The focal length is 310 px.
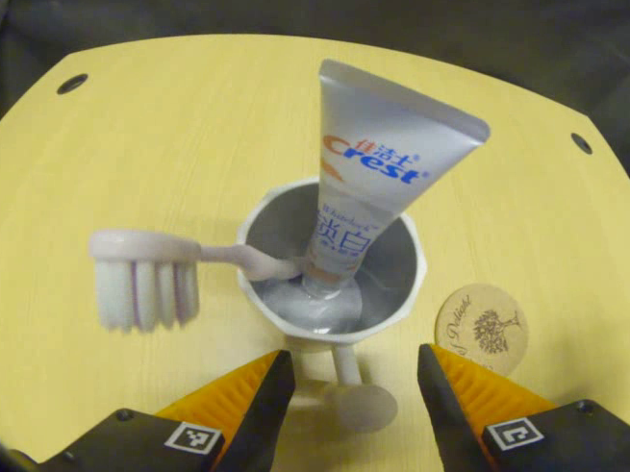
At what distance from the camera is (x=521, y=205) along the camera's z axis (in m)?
0.302

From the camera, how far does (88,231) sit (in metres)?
0.227

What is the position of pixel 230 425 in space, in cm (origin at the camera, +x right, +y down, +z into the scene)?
(-3.1, 7.1, 8.2)

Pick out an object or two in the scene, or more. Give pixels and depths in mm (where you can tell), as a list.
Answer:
- white cup [414,282]: 132 mm
- toothpaste [378,161]
- round coaster [481,328]: 226 mm
- toothbrush [148,276]

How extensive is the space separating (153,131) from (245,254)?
0.871 ft

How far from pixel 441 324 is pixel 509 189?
0.694 ft

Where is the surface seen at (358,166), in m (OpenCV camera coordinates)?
(0.011, -0.021, 0.079)

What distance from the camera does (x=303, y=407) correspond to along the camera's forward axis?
7.45 inches

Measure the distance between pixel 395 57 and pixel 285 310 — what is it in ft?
1.572

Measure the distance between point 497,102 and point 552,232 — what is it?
0.917 ft

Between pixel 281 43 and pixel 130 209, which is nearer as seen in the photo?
pixel 130 209

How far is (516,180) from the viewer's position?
32.0 cm

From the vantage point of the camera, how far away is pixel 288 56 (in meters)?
0.383

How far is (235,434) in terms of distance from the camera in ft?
0.253

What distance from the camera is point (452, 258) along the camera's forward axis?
10.17 inches

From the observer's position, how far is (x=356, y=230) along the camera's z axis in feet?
0.362

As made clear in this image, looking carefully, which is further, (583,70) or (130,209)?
(583,70)

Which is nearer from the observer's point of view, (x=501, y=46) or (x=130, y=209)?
(x=130, y=209)
